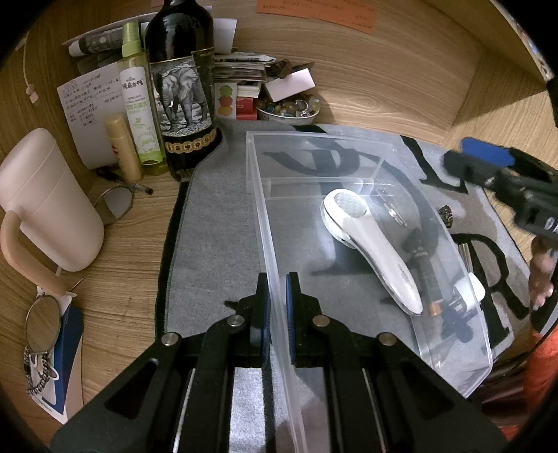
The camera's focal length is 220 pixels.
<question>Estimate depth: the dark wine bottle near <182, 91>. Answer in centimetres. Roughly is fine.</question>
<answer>16 centimetres</answer>
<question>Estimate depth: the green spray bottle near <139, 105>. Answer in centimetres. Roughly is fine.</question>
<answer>17 centimetres</answer>
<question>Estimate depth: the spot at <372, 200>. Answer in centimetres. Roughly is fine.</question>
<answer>24 centimetres</answer>
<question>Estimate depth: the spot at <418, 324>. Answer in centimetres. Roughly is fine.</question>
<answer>16 centimetres</answer>
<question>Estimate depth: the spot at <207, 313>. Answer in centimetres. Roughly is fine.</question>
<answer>16 centimetres</answer>
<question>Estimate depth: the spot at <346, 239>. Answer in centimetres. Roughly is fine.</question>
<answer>19 centimetres</answer>
